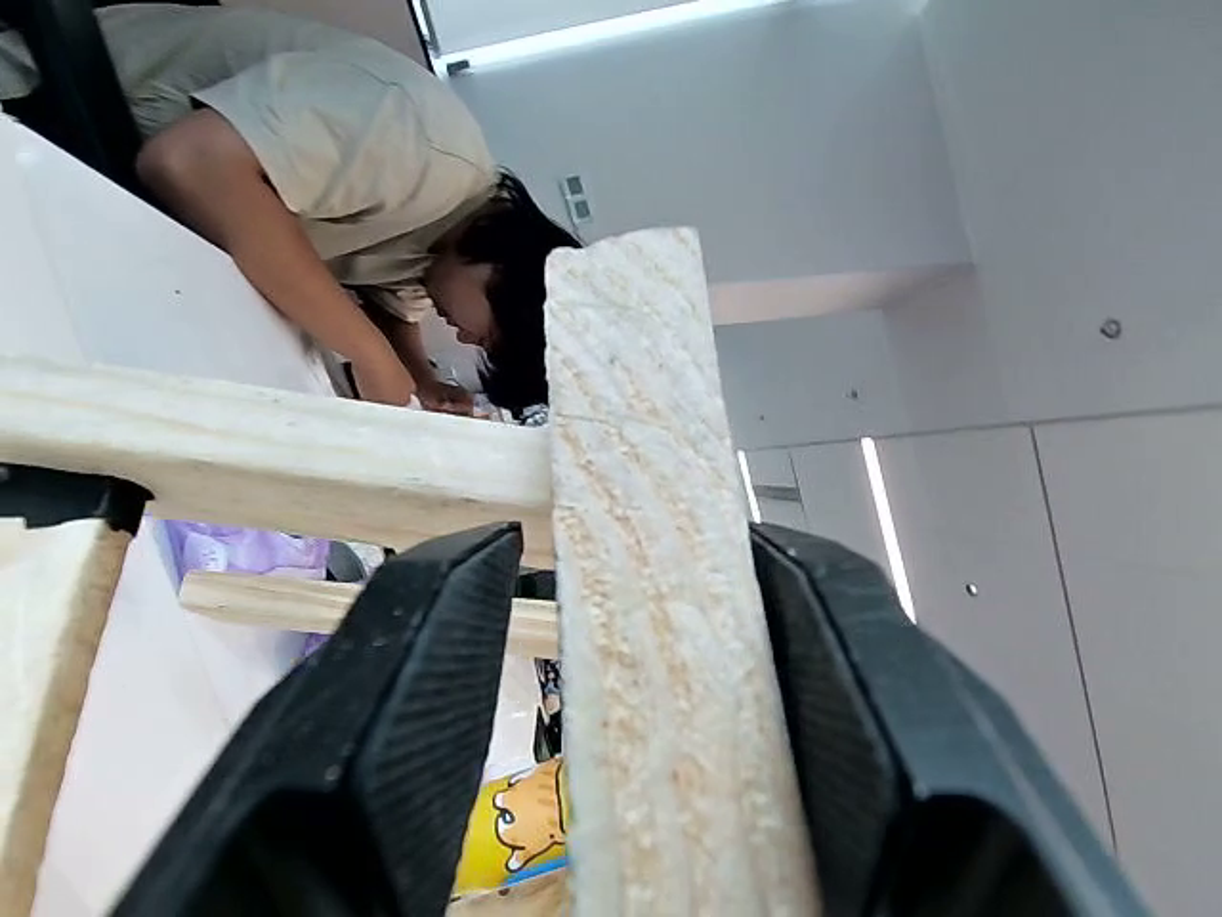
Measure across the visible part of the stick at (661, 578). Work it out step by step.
True span ~ 2.7 cm
Edge pixels: (559, 586), (753, 571)
Span in pixels = sqrt((753 - 559)**2 + (586 - 571)**2) = 195 px
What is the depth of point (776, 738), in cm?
7.0
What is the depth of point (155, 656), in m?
0.284
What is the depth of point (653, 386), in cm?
9.5
